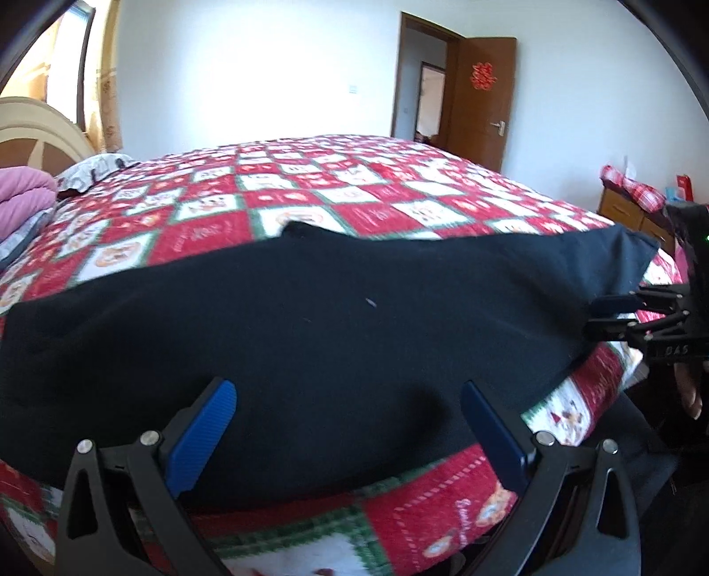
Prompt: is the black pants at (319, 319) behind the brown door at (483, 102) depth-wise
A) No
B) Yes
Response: A

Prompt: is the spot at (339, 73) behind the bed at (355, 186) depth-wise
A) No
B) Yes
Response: B

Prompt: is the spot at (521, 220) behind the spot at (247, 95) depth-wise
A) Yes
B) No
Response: B

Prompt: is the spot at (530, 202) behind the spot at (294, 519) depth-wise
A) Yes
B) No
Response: A

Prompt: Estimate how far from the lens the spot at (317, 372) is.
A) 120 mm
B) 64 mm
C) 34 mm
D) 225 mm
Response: A

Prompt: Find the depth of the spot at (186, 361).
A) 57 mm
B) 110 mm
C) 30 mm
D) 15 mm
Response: B

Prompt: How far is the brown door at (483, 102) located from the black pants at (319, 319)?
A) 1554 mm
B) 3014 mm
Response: B

